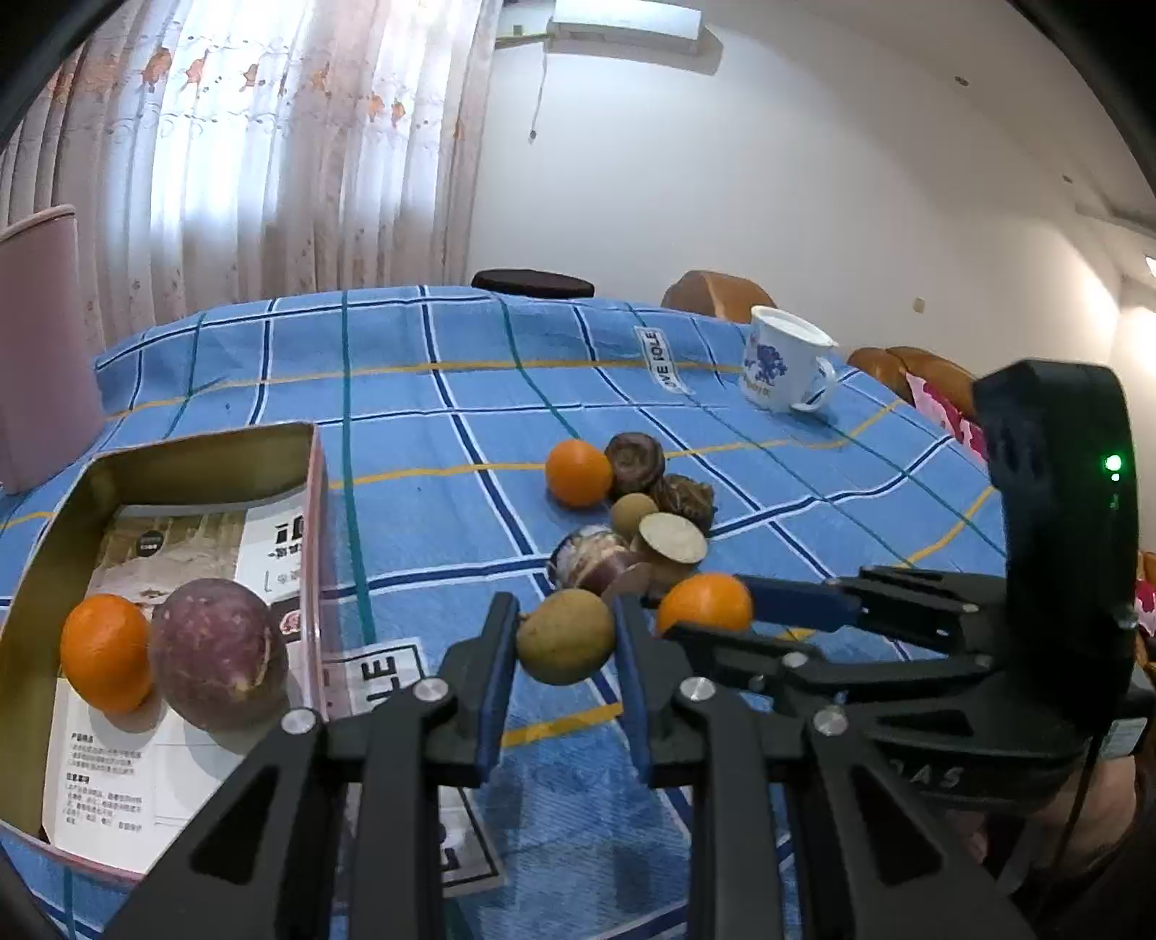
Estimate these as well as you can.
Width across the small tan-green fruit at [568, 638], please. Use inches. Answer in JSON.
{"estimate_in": 1.1}
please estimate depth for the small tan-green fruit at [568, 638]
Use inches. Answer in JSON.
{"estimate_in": 4.1}
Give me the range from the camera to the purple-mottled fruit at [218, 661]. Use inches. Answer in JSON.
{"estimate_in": 3.5}
